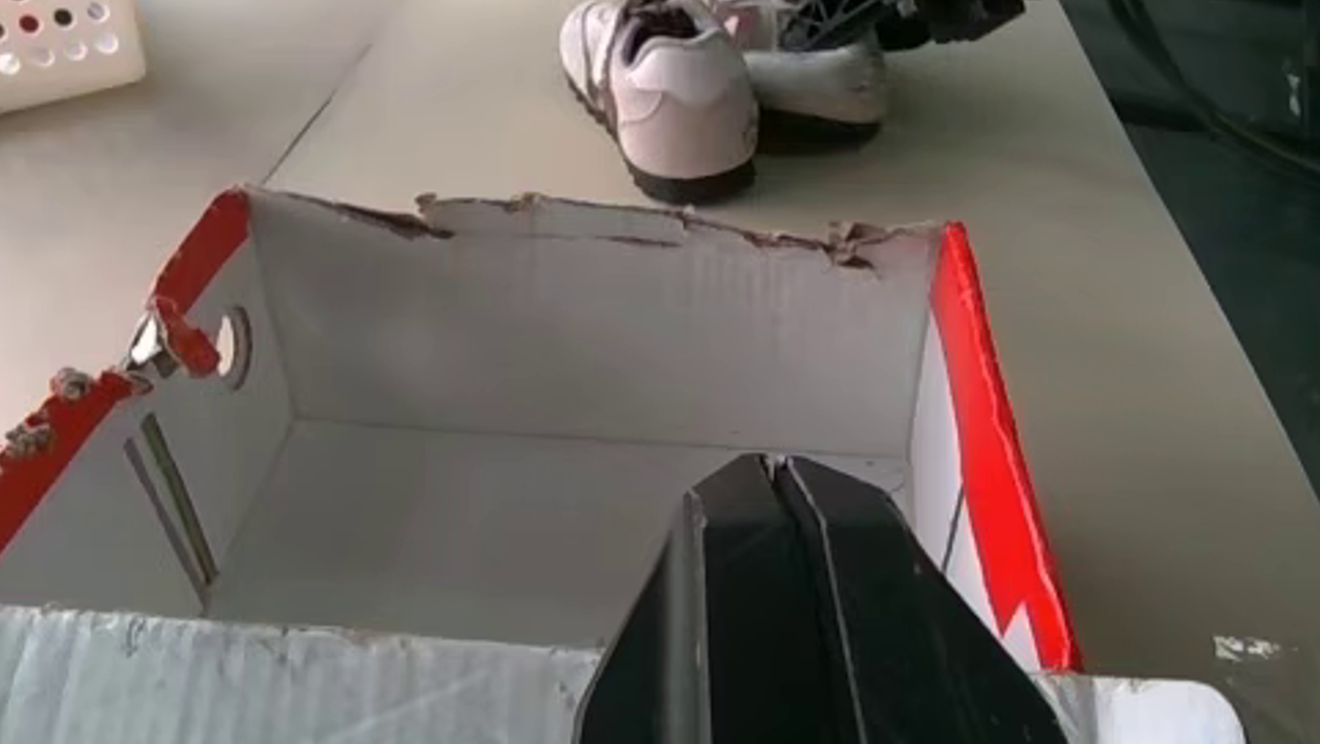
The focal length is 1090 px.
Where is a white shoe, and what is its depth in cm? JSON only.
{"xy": [649, 61], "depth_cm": 38.7}
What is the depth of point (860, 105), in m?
0.436
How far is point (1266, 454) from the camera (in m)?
0.315
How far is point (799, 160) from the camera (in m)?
0.432
